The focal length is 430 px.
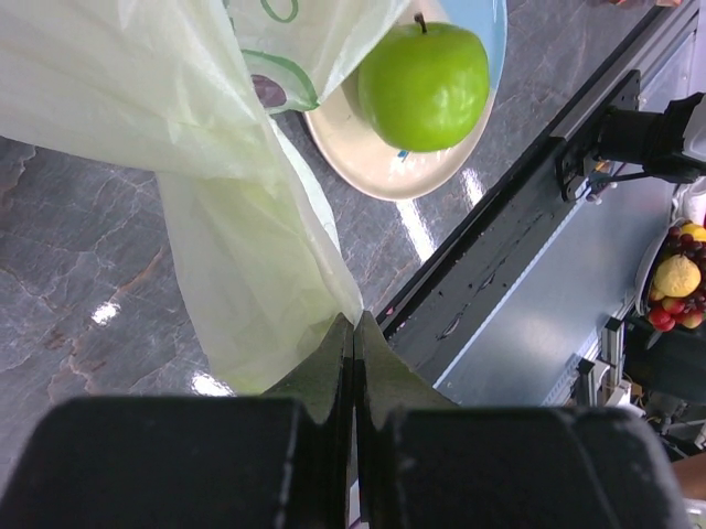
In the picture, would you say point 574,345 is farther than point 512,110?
Yes

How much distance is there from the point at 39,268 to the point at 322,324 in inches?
6.23

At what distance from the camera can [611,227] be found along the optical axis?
0.714 meters

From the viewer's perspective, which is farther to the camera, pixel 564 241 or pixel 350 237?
pixel 564 241

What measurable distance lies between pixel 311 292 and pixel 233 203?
45 mm

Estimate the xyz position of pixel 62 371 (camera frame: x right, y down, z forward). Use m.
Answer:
(-0.163, 0.058, 0.235)

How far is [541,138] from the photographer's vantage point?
1.593 feet

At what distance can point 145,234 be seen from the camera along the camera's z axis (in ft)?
0.784

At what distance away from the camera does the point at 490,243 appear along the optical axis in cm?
47.9

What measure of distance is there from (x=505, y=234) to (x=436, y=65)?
0.296 metres

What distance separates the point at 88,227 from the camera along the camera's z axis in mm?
220

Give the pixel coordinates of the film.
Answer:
(221, 220)

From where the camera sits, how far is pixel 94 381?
248 millimetres

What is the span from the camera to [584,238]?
649 millimetres

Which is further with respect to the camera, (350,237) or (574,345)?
(574,345)

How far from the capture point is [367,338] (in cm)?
11.6

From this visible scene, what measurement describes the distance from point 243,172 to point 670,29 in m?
0.729

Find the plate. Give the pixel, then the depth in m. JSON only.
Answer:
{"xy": [364, 163], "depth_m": 0.315}

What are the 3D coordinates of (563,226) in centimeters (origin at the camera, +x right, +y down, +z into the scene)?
(27.8, -5.4, 58.7)
